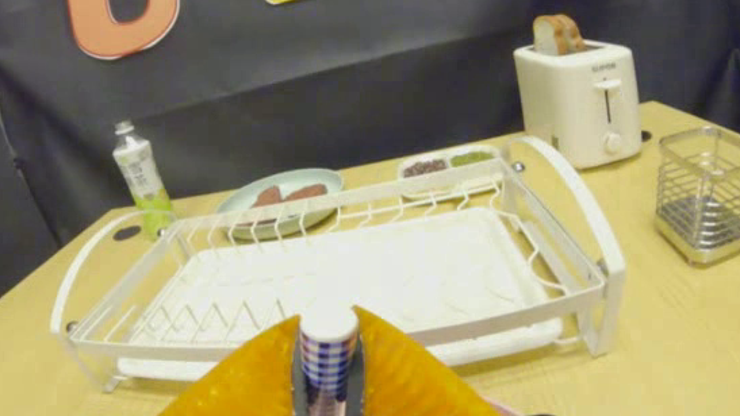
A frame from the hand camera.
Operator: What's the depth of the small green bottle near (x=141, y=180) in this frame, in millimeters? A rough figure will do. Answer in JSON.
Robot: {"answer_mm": 599}
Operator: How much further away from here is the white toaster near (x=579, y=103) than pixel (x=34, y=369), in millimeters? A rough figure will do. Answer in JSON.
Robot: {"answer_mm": 166}
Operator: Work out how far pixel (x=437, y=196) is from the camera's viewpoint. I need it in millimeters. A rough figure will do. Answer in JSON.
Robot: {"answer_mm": 578}
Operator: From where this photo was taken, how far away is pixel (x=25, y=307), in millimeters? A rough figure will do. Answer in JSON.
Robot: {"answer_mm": 467}
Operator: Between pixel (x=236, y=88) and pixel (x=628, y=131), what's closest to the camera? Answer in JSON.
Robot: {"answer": "pixel (x=628, y=131)"}
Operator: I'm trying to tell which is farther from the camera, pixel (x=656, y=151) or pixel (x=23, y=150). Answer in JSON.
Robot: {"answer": "pixel (x=23, y=150)"}
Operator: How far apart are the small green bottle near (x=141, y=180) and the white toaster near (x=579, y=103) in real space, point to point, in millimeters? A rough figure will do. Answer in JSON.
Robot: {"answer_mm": 636}
